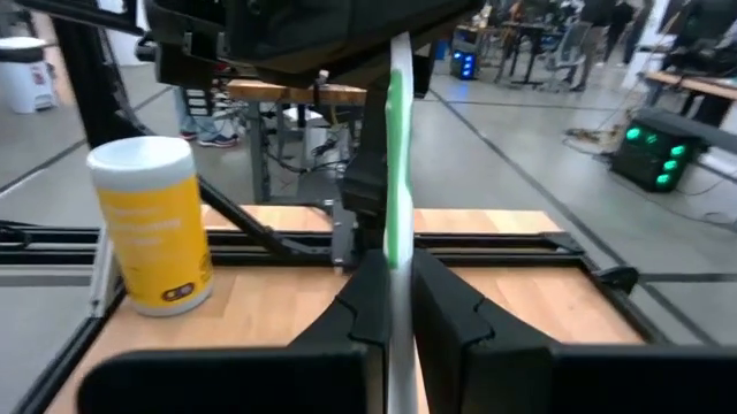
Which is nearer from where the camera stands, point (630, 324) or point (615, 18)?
point (630, 324)

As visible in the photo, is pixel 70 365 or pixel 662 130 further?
pixel 662 130

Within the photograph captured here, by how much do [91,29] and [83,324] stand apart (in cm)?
35.7

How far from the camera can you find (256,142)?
1813 mm

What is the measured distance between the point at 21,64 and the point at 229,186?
2643 mm

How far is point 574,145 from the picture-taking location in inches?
153.03

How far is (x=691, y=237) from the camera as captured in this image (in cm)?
242.1

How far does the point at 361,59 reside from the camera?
0.15 metres

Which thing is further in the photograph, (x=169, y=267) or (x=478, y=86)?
(x=478, y=86)

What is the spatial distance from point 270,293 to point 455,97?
5266 mm

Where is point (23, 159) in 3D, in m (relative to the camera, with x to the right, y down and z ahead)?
(-2.596, -0.338, 2.791)

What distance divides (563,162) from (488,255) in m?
3.29

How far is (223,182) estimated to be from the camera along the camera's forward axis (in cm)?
259.7

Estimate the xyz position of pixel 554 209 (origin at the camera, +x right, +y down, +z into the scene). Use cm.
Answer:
(134.1, 4.2, 265.1)

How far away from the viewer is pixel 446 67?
656.6 centimetres

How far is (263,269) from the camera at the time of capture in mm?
586

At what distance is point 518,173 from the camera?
3181 millimetres

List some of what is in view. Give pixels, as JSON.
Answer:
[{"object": "handle", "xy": [396, 301]}]
